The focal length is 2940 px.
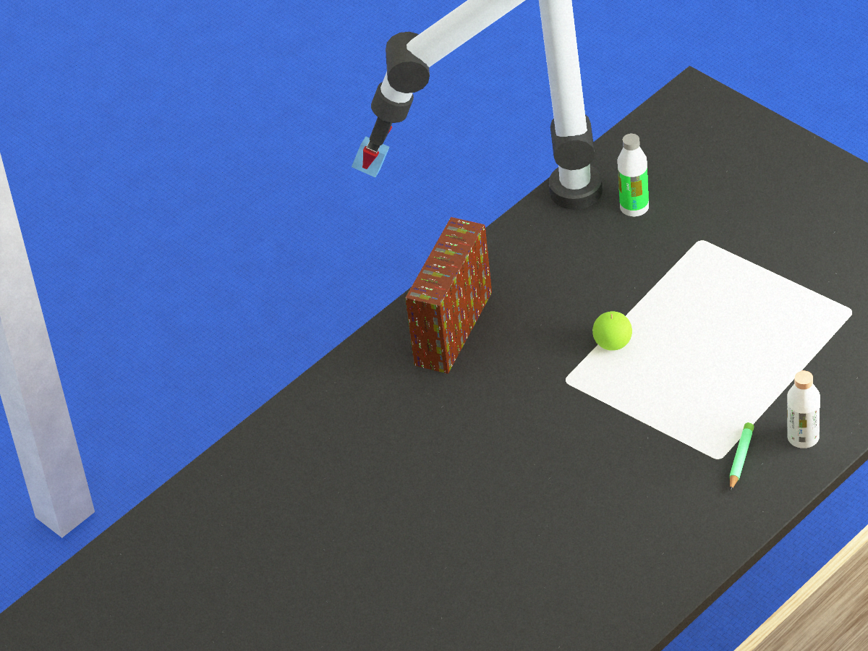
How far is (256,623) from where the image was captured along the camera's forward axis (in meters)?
4.723

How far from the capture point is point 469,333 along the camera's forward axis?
16.795 feet

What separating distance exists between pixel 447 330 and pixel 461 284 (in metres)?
0.083

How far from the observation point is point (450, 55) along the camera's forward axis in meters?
7.033

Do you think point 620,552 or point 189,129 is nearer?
point 620,552

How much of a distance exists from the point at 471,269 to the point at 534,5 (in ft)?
7.208

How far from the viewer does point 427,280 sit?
4985 millimetres

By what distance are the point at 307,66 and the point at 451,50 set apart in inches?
79.63

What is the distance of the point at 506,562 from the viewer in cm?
476.5

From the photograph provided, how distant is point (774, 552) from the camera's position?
5.903 meters

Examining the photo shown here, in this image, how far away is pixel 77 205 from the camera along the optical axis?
6.784 meters

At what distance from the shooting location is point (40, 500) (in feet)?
19.844

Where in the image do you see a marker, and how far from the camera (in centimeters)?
(741,454), 485.7 centimeters

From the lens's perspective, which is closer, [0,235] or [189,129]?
[0,235]

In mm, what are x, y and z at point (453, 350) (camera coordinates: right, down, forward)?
(34, 43, 5063)

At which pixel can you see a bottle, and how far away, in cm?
(633, 177), 522.0 cm

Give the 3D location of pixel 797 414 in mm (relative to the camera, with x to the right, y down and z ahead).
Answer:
(597, 147, 4822)

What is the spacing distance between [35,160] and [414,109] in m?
0.897
